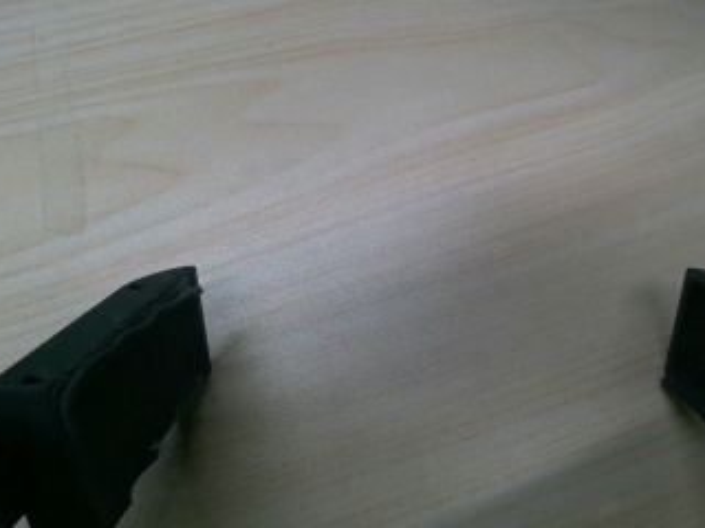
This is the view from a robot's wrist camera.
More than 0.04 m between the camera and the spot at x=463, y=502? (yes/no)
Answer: yes
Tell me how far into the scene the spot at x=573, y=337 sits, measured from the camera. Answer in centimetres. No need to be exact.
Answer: around 10 cm
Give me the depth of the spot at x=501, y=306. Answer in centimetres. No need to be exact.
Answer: around 11 cm
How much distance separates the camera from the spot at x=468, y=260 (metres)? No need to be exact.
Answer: around 0.11 m
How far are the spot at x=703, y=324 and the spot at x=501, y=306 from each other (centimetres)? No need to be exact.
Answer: around 4 cm
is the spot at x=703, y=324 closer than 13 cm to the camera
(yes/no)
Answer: yes
